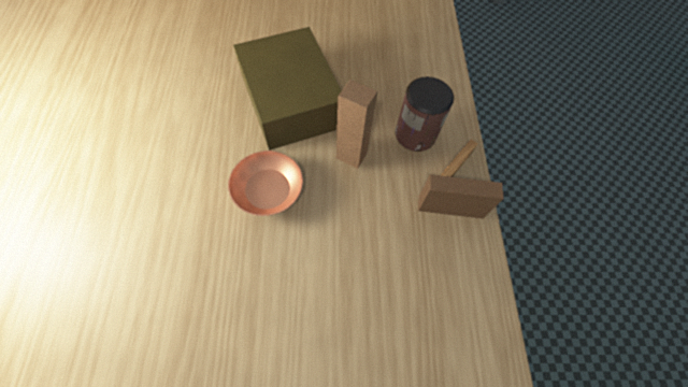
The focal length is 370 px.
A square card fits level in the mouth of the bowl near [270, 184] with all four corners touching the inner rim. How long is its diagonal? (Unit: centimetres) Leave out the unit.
11.1
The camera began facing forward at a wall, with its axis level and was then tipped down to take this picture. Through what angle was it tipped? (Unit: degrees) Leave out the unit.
64
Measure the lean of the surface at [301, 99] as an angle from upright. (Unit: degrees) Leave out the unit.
90
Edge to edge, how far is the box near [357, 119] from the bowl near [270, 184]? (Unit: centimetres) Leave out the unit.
6.9
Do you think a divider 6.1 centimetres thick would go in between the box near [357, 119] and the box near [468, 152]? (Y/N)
Y
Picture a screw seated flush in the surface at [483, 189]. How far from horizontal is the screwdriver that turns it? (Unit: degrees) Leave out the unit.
89
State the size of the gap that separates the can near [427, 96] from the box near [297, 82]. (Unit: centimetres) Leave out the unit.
9.0
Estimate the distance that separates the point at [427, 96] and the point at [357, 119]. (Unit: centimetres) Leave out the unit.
12.5
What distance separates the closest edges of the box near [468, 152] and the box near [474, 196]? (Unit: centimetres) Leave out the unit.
2.3
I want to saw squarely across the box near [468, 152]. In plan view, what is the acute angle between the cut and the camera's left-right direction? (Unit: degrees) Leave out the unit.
36
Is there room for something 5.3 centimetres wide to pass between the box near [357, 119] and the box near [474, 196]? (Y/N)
Y
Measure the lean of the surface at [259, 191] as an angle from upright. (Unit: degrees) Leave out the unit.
90
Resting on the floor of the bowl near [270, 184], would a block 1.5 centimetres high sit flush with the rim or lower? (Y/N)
Y
